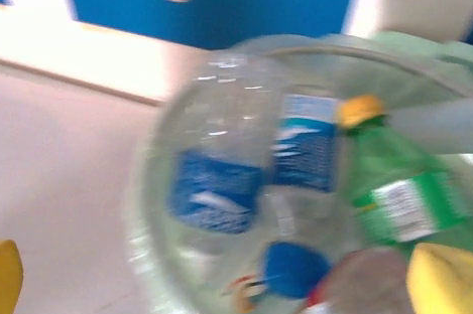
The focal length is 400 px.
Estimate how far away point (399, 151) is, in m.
0.25
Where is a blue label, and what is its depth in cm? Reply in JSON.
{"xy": [215, 184], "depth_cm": 25.9}
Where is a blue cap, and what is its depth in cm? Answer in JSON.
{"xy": [292, 268], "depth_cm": 23.2}
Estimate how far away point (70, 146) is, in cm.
62.8
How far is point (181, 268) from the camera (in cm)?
21.3
